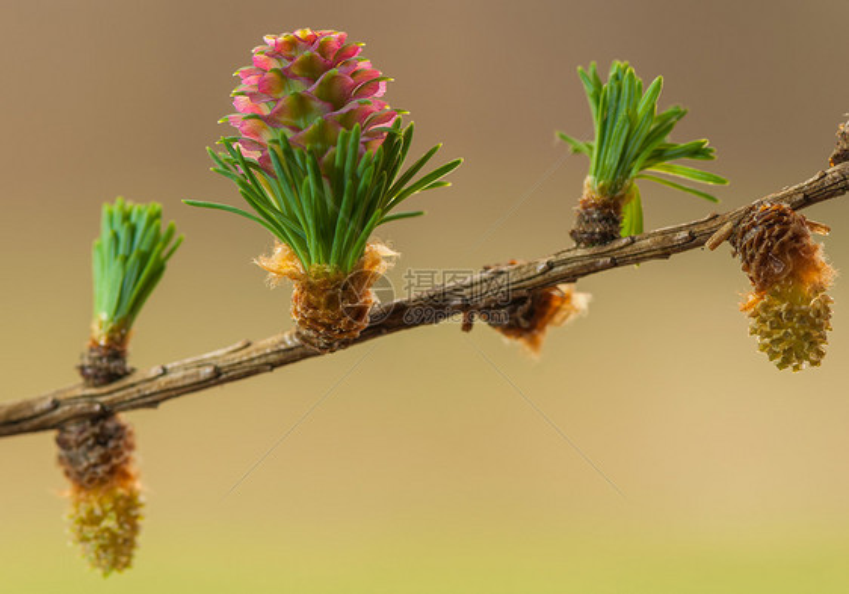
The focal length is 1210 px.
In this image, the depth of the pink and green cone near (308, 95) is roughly 74 millimetres.
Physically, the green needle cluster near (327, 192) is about 16 millimetres in length.
